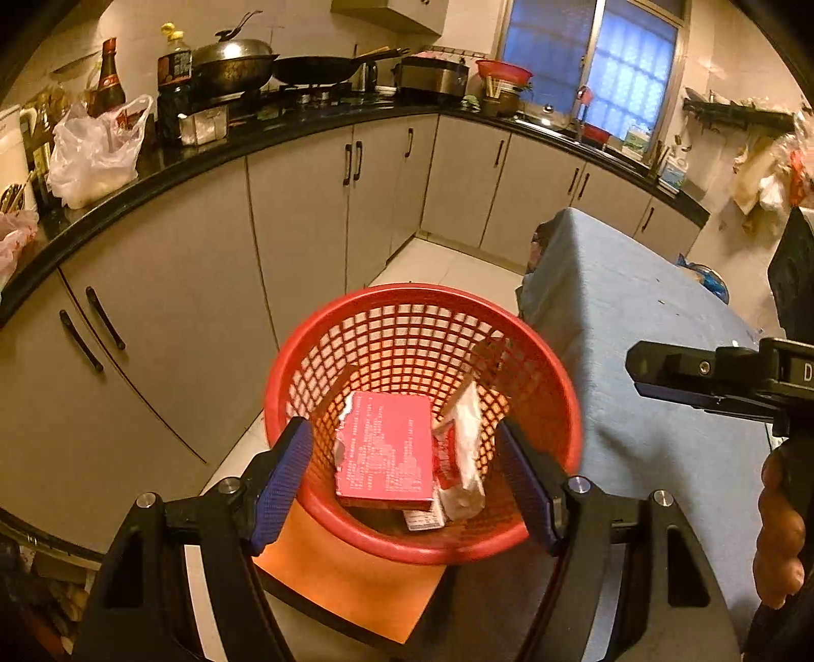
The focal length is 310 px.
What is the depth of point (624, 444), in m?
0.179
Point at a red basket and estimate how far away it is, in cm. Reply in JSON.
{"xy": [422, 305], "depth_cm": 26.4}
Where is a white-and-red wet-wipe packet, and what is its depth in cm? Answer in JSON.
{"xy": [466, 458], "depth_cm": 24.3}
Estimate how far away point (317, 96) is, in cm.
69.2
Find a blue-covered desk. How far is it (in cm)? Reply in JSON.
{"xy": [635, 326], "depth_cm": 28.3}
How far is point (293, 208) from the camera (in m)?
0.670
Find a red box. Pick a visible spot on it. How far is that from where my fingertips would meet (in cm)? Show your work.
Where the fingertips would meet: at (403, 420), depth ≈ 13.1 cm
Red box: at (386, 452), depth ≈ 23.7 cm
Ahead = object depth − fingertip depth = 23.7 − 13.1 = 10.6 cm
Right of the fingertips ≈ -1.4 cm
Down from the fingertips ≈ 5.6 cm
Total distance = √(ahead² + right² + down²) = √(10.6² + (-1.4)² + 5.6²) = 12.1 cm
